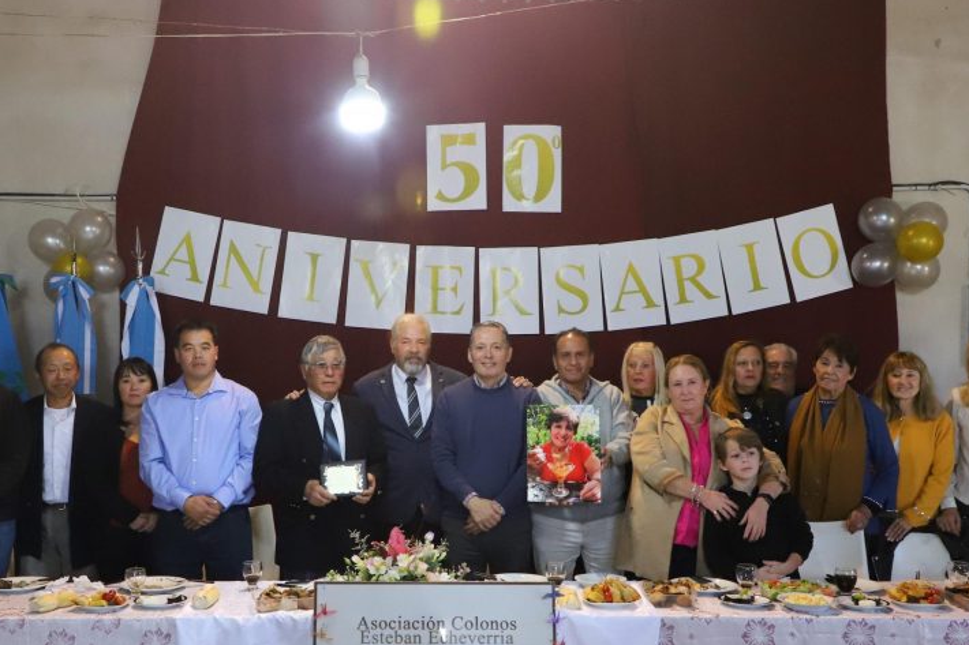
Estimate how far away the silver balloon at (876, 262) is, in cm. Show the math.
Edge pixels: (850, 264), (897, 264)
Physical size: about 26.0 cm
Size in pixels = 897 - 850 = 47 px
Focal length: about 1030 px
Distance = focal length * physical size / size in pixels = 1030 * 26.0 / 47 = 569.8 cm
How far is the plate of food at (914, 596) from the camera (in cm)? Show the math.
Edge pixels: (886, 596), (944, 596)
Physical size: about 19.5 cm
Size in pixels = 944 - 886 = 58 px
Distance = focal length * physical size / size in pixels = 1030 * 19.5 / 58 = 346.3 cm
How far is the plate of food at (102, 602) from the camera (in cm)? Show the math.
Edge pixels: (75, 603), (129, 598)
Physical size: about 18.3 cm
Size in pixels = sqrt((129 - 75)^2 + (603 - 598)^2) = 54 px
Distance = focal length * physical size / size in pixels = 1030 * 18.3 / 54 = 349.1 cm
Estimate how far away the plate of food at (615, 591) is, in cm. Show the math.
Edge pixels: (581, 593), (640, 593)
Physical size: about 19.5 cm
Size in pixels = 640 - 581 = 59 px
Distance = focal length * physical size / size in pixels = 1030 * 19.5 / 59 = 340.4 cm
